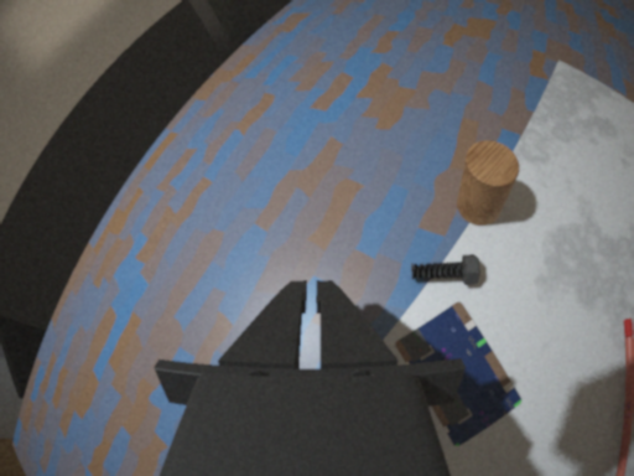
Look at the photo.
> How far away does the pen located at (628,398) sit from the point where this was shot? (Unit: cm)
11.9
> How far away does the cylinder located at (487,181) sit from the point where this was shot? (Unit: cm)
16.6
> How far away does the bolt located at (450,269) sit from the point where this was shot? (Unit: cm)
19.4
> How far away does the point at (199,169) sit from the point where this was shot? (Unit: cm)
32.0
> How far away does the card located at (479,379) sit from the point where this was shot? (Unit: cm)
17.0
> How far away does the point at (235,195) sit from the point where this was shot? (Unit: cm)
28.8
